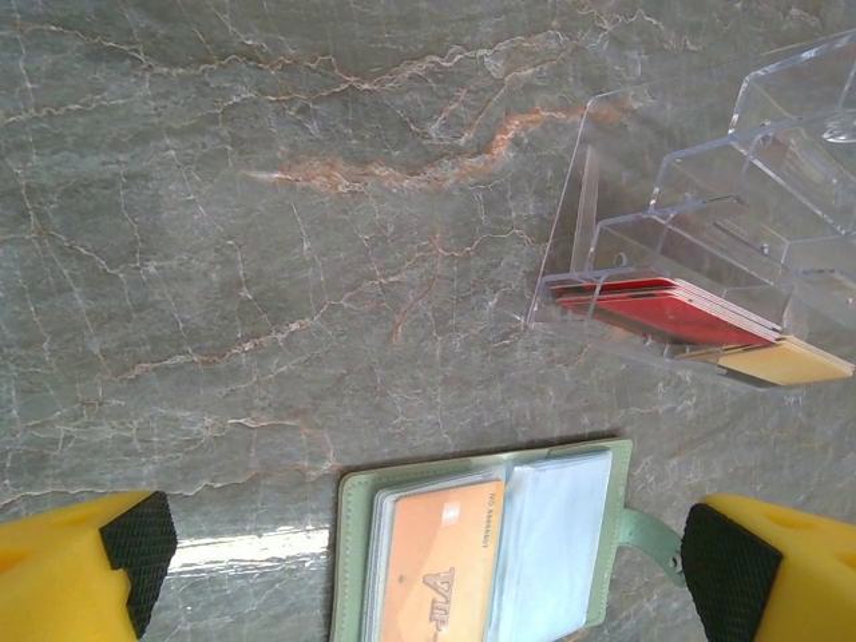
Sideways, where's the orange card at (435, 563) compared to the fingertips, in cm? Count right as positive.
0.3
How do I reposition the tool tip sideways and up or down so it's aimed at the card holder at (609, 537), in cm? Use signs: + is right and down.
9.5, 14.8
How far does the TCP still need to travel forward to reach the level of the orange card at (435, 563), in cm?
7.7
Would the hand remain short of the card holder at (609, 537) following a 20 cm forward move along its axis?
no
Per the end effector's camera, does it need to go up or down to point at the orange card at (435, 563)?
down
